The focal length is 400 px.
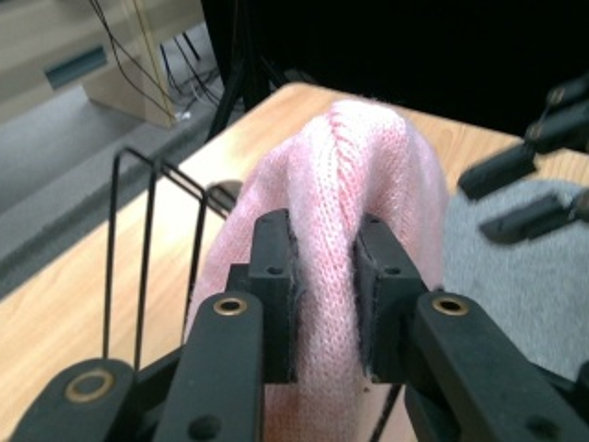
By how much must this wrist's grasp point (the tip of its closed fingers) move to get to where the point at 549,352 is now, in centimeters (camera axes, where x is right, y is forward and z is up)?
(17.5, 17.4, -8.5)

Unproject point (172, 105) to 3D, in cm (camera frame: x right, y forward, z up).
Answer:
(-50.8, 163.3, 47.7)

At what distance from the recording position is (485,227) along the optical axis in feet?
0.690

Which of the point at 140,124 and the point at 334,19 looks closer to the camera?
the point at 334,19

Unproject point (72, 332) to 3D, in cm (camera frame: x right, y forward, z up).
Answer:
(-18.3, 32.0, -9.2)

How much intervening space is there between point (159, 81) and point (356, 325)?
1.644 m

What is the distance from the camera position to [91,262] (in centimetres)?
37.2

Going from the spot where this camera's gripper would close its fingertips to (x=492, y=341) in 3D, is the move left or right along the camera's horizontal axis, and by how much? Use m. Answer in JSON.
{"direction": "right", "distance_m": 0.025}

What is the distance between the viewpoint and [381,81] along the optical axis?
4.672ft

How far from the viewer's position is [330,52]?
1470mm

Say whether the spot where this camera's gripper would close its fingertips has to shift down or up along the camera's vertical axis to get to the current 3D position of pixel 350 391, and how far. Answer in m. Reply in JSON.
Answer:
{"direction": "down", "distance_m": 0.027}

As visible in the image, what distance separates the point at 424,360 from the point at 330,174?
1.84 inches

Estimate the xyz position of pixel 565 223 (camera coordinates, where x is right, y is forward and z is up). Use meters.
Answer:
(0.133, 0.201, -0.001)

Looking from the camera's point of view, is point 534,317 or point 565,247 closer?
point 534,317

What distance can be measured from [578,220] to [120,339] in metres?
0.314

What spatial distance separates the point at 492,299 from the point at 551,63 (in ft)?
3.471

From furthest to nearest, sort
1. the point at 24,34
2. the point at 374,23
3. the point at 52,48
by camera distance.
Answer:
the point at 374,23, the point at 52,48, the point at 24,34

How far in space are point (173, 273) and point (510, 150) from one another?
27.8 cm

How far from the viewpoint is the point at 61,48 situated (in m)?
1.184

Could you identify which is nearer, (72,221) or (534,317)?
(534,317)

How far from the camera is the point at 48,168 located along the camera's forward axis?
1.470 metres

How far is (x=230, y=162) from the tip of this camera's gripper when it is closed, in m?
0.371

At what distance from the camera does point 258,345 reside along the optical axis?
0.060 meters

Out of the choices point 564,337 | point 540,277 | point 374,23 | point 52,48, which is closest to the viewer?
point 564,337

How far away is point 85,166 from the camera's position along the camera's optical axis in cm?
147.3

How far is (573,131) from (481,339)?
0.668 feet

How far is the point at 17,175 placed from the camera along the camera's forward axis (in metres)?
1.449
